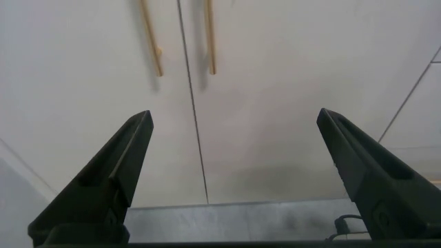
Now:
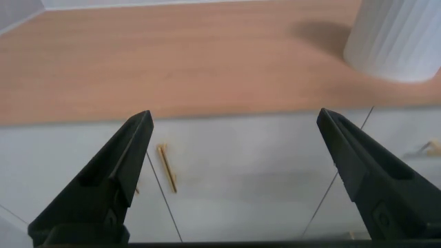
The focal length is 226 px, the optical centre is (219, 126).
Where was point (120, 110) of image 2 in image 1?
out of view
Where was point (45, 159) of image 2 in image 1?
out of view
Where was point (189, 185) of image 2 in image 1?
[232, 69]
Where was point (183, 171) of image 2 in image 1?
[230, 30]
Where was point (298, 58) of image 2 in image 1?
out of view
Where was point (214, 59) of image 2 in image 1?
out of view
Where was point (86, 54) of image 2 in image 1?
out of view
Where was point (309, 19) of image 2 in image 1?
out of view
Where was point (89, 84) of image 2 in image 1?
out of view
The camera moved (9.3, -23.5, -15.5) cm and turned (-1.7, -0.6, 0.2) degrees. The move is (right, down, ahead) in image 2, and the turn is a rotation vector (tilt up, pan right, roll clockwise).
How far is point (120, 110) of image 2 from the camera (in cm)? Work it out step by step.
In image 1: out of view, so can't triangulate
Depth by eye ≈ 33.5 cm
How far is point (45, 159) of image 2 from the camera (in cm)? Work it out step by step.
In image 1: out of view, so can't triangulate
Depth by eye ≈ 40.7 cm
